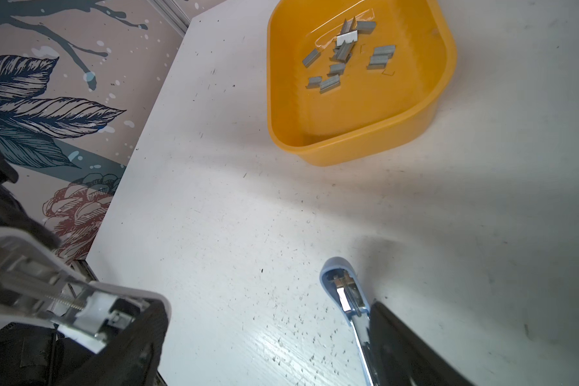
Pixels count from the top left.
**Question:** Is the blue stapler at (343, 287) within 4 centimeters of the gripper's line of approach?
**Answer:** No.

**Question:** What is the distance that the fingertips are from the white stapler at (58, 290) (centimeters)?
**Answer:** 7.8 centimeters.

**Question:** The tray at (354, 147), left or right of the fingertips, and how much (centimeters)?
**Answer:** 8.4 centimeters right.

**Question:** Find the depth of the tray at (354, 147). (in centimeters)
**Answer:** 20.3 centimeters.

**Question:** How much approach distance remains between the fingertips and the blue stapler at (343, 287) (centimeters)?
**Answer:** 6.2 centimeters.

